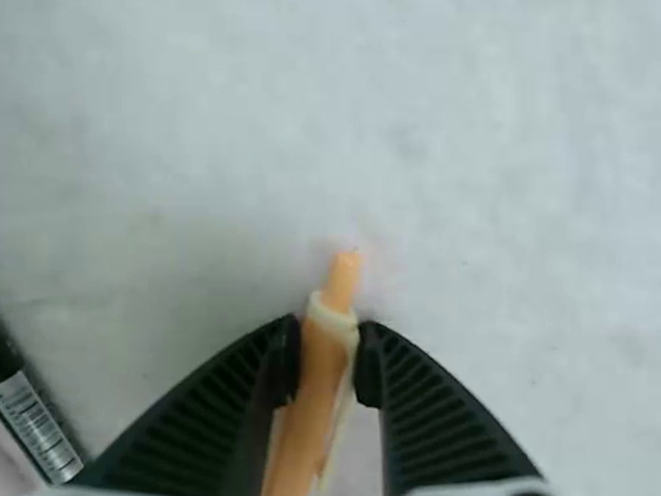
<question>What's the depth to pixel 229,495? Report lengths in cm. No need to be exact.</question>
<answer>Approximately 9 cm.</answer>
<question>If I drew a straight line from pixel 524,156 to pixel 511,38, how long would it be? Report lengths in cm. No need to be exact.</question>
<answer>Roughly 3 cm.</answer>
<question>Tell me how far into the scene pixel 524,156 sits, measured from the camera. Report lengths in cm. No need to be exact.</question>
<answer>Close to 13 cm.</answer>
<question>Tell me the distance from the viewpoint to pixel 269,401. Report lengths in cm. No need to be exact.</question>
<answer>Pixel 269,401 sits about 12 cm away.</answer>
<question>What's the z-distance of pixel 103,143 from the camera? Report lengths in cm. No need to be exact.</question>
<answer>Depth: 13 cm.</answer>
